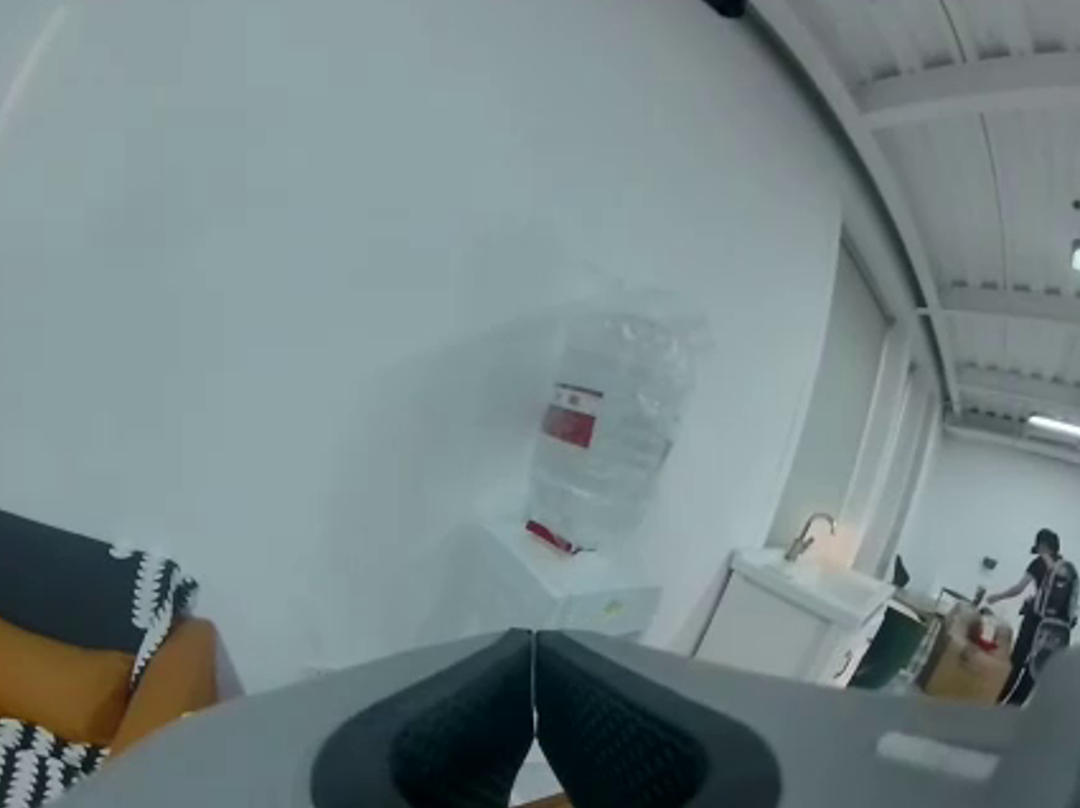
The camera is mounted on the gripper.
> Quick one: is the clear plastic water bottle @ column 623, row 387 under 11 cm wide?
no
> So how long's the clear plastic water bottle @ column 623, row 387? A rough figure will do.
roughly 50 cm
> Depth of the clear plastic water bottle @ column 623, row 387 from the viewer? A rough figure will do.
roughly 64 cm
